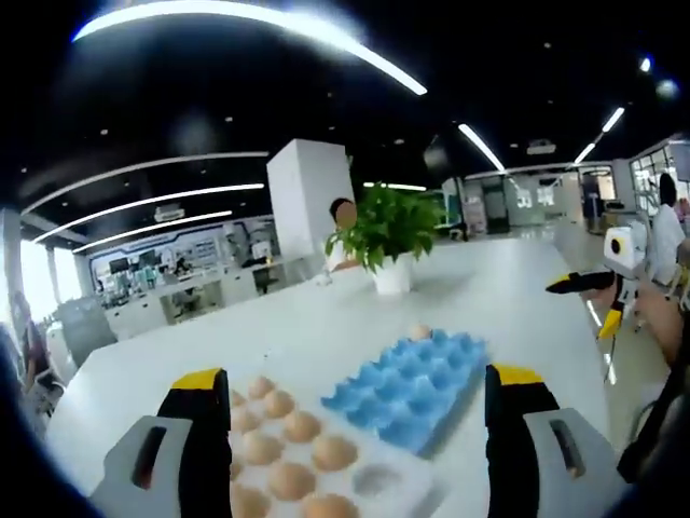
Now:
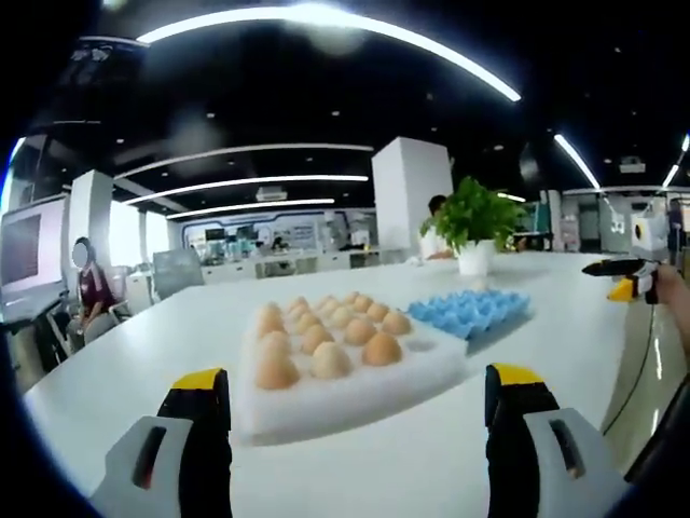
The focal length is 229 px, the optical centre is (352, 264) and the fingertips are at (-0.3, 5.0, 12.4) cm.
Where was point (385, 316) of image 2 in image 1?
[314, 439]
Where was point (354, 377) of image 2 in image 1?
out of view
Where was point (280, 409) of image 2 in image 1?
out of view
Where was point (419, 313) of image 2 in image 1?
[353, 400]
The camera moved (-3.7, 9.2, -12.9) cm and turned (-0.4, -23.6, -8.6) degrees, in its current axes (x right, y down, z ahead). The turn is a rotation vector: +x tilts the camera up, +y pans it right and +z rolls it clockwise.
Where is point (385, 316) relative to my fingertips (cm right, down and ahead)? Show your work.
In image 1: (314, 439)
Lens distortion: too large to triangulate
Depth: about 29.7 cm
Right of the camera: about 4.3 cm
Down from the camera: about 7.0 cm
From the fingertips = (right, down, depth) - fingertips = (4.3, 7.0, 29.7) - (-0.3, 5.0, 12.4) = (4.6, 2.0, 17.3) cm
Is that point where the fingertips would close? no
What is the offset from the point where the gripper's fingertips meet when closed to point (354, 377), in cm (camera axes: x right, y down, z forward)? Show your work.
In image 1: out of view, so can't triangulate
Depth: about 19.1 cm
Right of the camera: about 0.1 cm
Down from the camera: about 10.3 cm
From the fingertips = (right, down, depth) - fingertips = (0.1, 10.3, 19.1) - (-0.3, 5.0, 12.4) = (0.4, 5.3, 6.7) cm
Is that point where the fingertips would close? no
